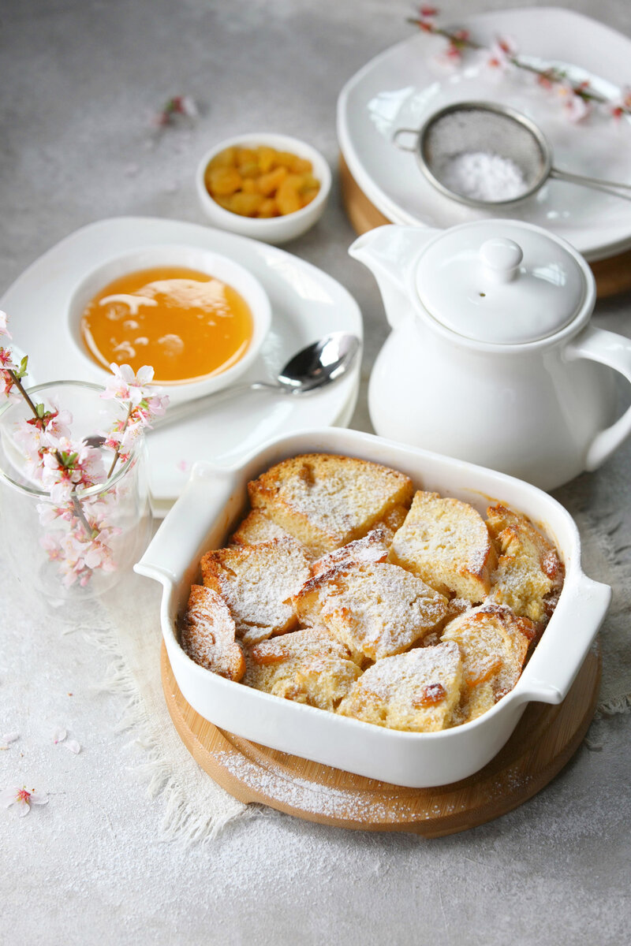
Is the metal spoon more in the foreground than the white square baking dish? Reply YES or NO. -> NO.
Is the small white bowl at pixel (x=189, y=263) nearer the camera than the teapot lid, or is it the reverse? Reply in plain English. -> Of the teapot lid and the small white bowl at pixel (x=189, y=263), the one nearer the lens is the teapot lid.
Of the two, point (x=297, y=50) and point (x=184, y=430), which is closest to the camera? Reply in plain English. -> Measured from the camera, the closer of point (x=297, y=50) and point (x=184, y=430) is point (x=184, y=430).
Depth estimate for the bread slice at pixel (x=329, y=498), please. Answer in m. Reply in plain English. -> In camera coordinates, the bread slice at pixel (x=329, y=498) has a depth of 0.740 meters.
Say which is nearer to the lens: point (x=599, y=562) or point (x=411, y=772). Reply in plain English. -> When point (x=599, y=562) and point (x=411, y=772) are compared by distance to the camera, the closer is point (x=411, y=772).
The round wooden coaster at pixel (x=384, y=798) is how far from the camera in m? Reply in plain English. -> The distance between the camera and the round wooden coaster at pixel (x=384, y=798) comes out to 0.695 meters.
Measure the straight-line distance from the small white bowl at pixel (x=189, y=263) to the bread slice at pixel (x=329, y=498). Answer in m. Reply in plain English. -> As the crow flies, the small white bowl at pixel (x=189, y=263) to the bread slice at pixel (x=329, y=498) is 0.245 meters.
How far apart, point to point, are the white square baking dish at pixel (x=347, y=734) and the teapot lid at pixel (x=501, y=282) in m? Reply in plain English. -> The distance from the white square baking dish at pixel (x=347, y=734) to the teapot lid at pixel (x=501, y=282) is 0.251 meters.
